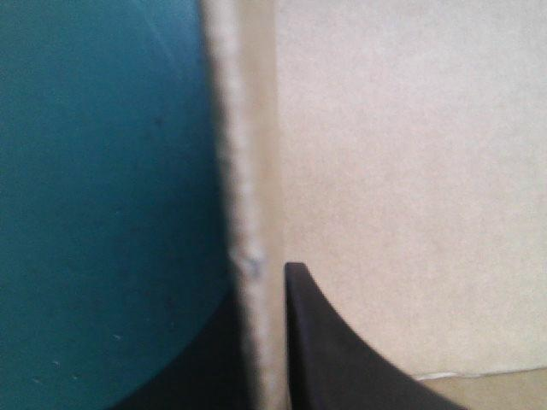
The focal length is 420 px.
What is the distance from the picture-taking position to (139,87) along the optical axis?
0.155 m

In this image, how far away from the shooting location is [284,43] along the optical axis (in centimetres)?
14.2

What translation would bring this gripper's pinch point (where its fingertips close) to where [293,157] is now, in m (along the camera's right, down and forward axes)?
(0.007, -0.041, 0.030)

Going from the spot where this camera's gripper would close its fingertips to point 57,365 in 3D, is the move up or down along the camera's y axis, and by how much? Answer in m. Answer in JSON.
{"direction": "down", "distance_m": 0.045}

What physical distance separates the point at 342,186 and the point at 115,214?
88 millimetres

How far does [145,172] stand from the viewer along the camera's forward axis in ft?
0.529

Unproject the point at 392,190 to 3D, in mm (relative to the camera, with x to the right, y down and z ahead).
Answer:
(44, 3, 153)

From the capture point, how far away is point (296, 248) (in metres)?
0.159

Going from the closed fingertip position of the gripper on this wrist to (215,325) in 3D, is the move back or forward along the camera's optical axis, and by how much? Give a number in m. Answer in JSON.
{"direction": "back", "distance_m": 0.036}

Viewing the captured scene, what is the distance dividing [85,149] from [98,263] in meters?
0.047

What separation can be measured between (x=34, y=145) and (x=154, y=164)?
0.045 meters

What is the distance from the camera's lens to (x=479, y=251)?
0.159m

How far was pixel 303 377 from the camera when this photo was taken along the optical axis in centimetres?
6.8

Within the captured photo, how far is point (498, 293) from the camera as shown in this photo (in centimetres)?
16.3

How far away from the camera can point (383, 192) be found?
0.503ft

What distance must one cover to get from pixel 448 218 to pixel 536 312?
0.054 meters

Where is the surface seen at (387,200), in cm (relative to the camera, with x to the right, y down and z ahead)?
(4.3, 0.6, 15.4)

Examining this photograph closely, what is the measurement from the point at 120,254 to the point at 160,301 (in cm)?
2.5

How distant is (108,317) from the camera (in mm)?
177

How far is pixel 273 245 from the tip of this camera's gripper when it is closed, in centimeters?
4.1

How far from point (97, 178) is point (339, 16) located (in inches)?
4.19

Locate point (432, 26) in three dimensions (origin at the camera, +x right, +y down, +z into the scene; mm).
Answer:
(55, -53, 143)
